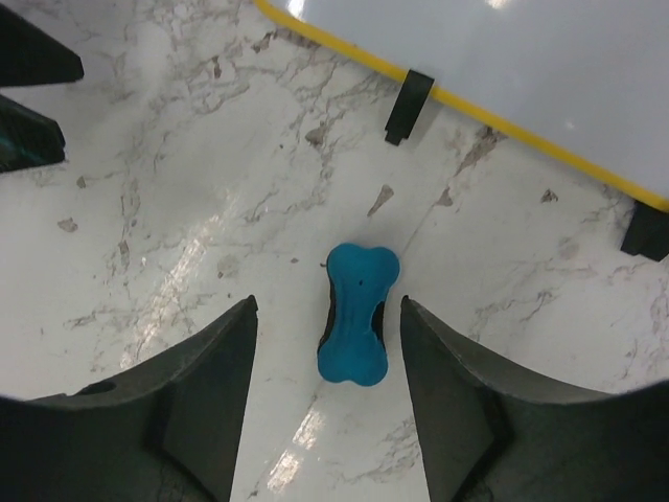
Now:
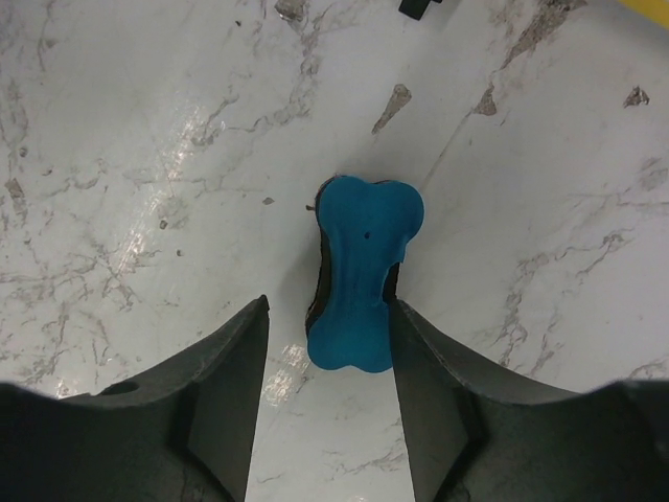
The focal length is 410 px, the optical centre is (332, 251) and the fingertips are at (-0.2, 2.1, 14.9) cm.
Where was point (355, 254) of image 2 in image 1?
[352, 296]
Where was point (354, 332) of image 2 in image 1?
[351, 353]
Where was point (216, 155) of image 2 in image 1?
[261, 228]
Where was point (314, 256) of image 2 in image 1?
[325, 300]
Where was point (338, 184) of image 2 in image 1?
[342, 248]
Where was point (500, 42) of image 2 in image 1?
[452, 160]
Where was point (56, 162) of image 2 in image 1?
[154, 230]
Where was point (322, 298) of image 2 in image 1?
[328, 329]
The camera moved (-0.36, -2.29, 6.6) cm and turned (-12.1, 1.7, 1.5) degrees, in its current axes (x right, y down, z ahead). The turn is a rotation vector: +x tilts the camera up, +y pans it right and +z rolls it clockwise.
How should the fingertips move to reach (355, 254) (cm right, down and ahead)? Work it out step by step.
Match in image 1: (352, 296)
Lens distortion: small
Corrected for the turn = (352, 296) rotated by (12.1, -1.7, -1.5) degrees = (340, 209)
Disparity in y = 209 - 254 = -45 px
Pixels from centre = 209 - 251 = -42 px
Depth = (focal length * move down - pixels from centre * move ahead) / disparity = (410 * (-2.29) - (-42) * 6.6) / (-45) = (-938.9 - (-277.2)) / (-45) = -661.7 / (-45) = 14.7 cm
Right of the camera = (x - centre x) * depth / focal length = (355 - 332) * 14.7 / 410 = 0.8 cm
Down from the camera = (y - centre y) * depth / focal length = (254 - 251) * 14.7 / 410 = 0.1 cm
From the fingertips = (right, down, depth) - fingertips = (0.8, 0.1, 14.7) - (-0.2, 2.1, 14.9) = (1.0, -2.0, -0.2) cm
Between the fingers? maybe
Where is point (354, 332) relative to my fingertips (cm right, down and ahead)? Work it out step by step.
Match in image 1: (351, 353)
Lens distortion: small
Corrected for the turn = (351, 353) rotated by (12.1, -1.7, -1.5) degrees = (340, 264)
Disparity in y = 264 - 332 = -68 px
Pixels from centre = 264 - 251 = 13 px
Depth = (focal length * move down - pixels from centre * move ahead) / disparity = (410 * (-2.29) - 13 * 6.6) / (-68) = (-938.9 - 85.8) / (-68) = -1024.7 / (-68) = 15.1 cm
Right of the camera = (x - centre x) * depth / focal length = (354 - 332) * 15.1 / 410 = 0.8 cm
Down from the camera = (y - centre y) * depth / focal length = (332 - 251) * 15.1 / 410 = 3.0 cm
From the fingertips = (right, down, depth) - fingertips = (0.8, 3.0, 15.1) - (-0.2, 2.1, 14.9) = (1.0, 0.9, 0.2) cm
Between the fingers? yes
